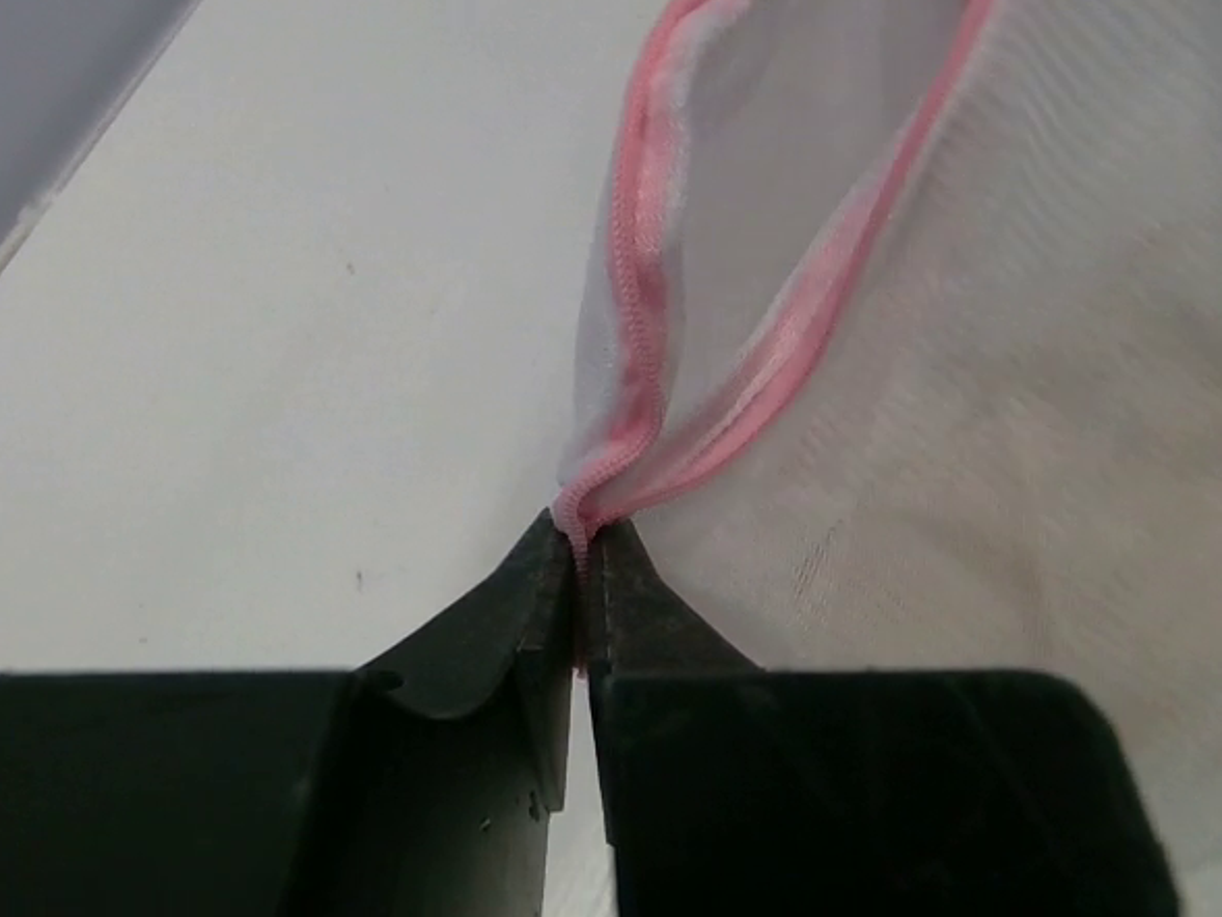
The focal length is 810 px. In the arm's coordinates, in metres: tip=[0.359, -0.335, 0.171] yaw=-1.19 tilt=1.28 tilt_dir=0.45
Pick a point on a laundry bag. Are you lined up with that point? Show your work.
Laundry bag: at (928, 353)
Going straight down, the gripper lands at: (703, 635)
Error right in the picture ≈ 0.087 m
Error up in the picture ≈ 0.092 m
Picture right, in the arm's axes = (cos(yaw), sin(yaw)) = (cos(-1.19), sin(-1.19)) = (0.372, -0.928)
Picture up, in the arm's axes = (-sin(yaw), cos(yaw)) = (0.928, 0.372)
Move = error right × picture right + error up × picture up = 0.087 × (0.372, -0.928) + 0.092 × (0.928, 0.372) = (0.118, -0.047) m
Goal = tip + move = (0.359, -0.335) + (0.118, -0.047) = (0.477, -0.382) m
Length of the move = √(0.118² + (-0.047)²) = 0.127 m
Lined up (within 0.02 m)? 0.127 ≥ 0.02, so no
